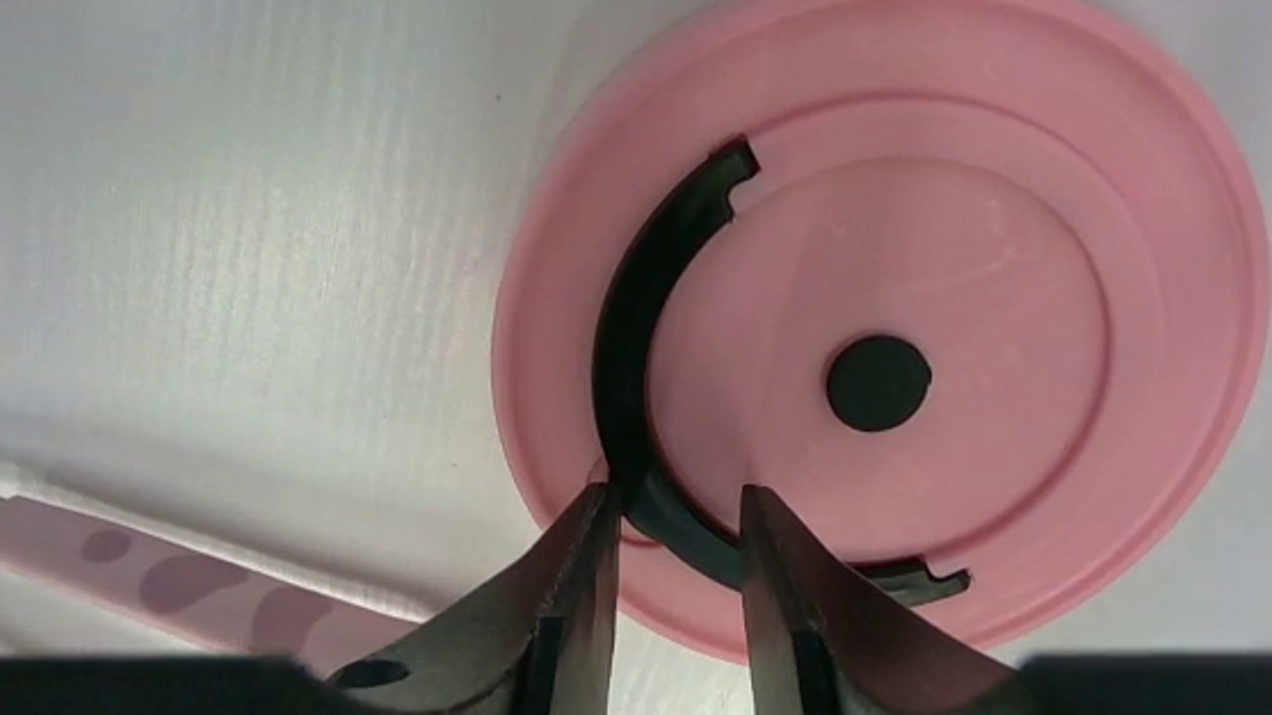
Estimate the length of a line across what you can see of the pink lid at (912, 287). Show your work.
Actual size ≈ 12.2 cm
Opposite edges: (542, 184), (1252, 383)
Size in pixels = √((1252 − 542)² + (383 − 184)²) = 737 px
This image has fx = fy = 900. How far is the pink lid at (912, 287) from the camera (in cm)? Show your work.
Depth = focal length × actual size ÷ size in pixels = 900 × 12.2 ÷ 737 = 14.9 cm
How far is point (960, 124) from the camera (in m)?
0.13
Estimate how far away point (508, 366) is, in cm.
14.7
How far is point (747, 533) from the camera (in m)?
0.13
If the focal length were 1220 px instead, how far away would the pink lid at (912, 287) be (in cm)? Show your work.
Depth = focal length × actual size ÷ size in pixels = 1220 × 12.2 ÷ 737 = 20.2 cm
